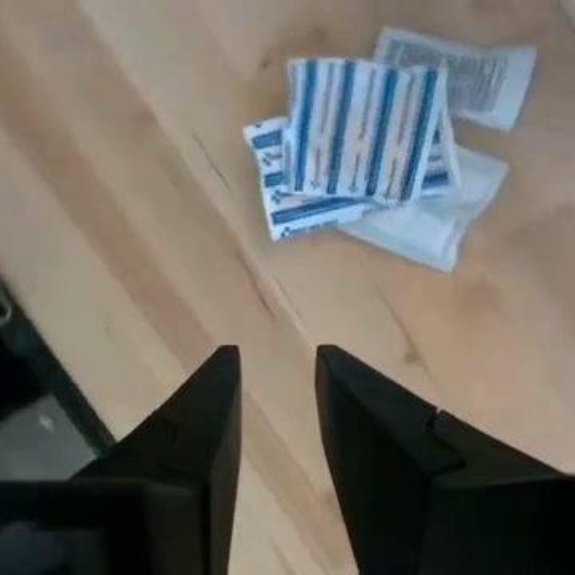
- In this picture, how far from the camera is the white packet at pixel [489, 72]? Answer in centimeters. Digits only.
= 21.0
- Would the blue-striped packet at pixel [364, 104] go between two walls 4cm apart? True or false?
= false
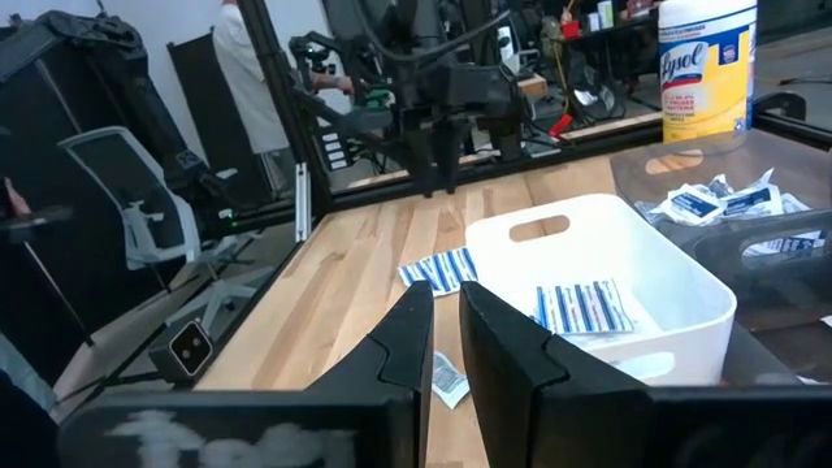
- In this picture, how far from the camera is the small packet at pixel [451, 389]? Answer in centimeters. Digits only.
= 32.7
